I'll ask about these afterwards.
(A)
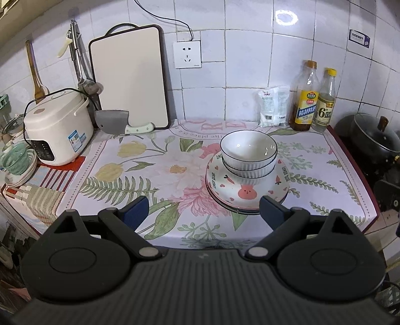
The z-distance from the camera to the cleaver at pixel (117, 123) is 649 millimeters.
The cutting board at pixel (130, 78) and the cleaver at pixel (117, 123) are 183 millimeters apart.
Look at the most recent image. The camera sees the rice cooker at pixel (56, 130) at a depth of 445 millimeters.
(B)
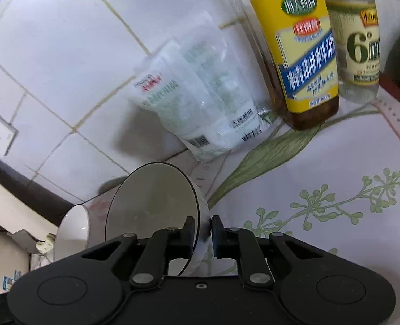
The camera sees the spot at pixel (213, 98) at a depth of 199 millimeters.
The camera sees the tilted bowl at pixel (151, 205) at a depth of 185 millimeters.
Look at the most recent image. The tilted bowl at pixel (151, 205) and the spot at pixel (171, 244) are 104 millimeters apart.
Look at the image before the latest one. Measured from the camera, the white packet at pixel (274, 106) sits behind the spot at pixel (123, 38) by 149 millimeters.
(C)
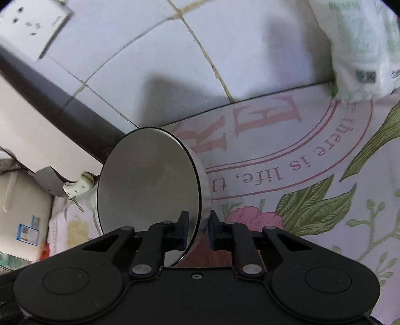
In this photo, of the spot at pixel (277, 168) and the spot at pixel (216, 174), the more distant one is the spot at pixel (216, 174).
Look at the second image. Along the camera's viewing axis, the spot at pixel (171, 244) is 87 millimeters out.
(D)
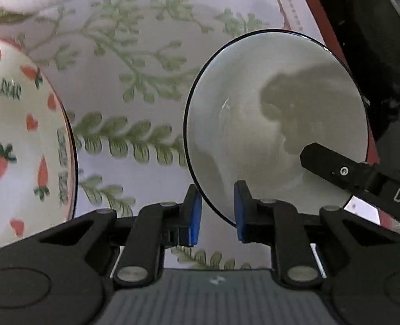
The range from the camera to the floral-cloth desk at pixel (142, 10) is 265 millimeters.
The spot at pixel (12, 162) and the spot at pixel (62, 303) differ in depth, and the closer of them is the spot at pixel (62, 303).
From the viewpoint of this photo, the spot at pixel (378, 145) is 386 millimeters away.
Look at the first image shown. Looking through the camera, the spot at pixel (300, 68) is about 537 millimeters away.
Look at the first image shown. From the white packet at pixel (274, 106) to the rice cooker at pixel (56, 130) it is 734 millimeters.
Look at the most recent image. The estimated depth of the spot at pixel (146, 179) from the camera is 235 millimeters.
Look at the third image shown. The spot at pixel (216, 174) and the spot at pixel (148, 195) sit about 76 millimeters from each other.
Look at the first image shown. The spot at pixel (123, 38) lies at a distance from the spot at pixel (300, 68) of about 601 millimeters.
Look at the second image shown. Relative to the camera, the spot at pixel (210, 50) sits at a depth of 175 millimeters.
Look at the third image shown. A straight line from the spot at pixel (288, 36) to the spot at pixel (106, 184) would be 242 millimeters long.
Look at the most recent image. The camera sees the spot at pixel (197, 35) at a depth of 278 millimeters.
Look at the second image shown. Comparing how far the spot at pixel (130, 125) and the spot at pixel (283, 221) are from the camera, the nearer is the spot at pixel (283, 221).
